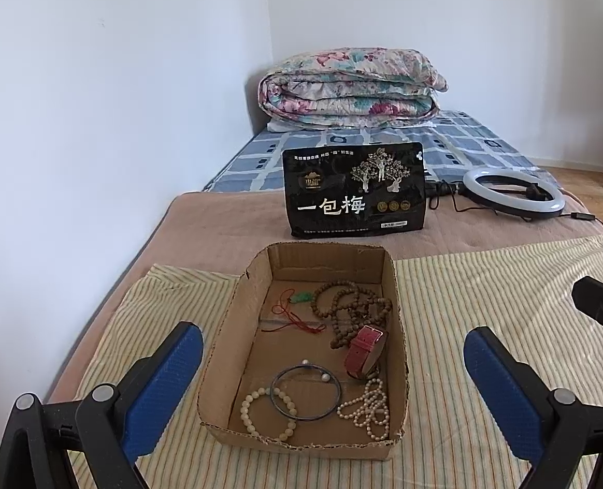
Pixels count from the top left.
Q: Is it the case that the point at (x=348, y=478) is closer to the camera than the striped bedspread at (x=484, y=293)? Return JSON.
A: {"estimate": true}
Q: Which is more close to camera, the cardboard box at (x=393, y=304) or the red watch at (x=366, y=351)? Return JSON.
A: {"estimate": "red watch"}
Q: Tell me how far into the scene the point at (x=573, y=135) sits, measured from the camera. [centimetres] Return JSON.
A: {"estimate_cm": 140.2}
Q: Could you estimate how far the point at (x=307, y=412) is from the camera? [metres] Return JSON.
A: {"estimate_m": 0.281}
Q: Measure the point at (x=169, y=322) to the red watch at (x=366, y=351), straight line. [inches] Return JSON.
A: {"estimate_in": 10.5}
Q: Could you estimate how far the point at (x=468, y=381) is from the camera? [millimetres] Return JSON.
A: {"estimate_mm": 284}
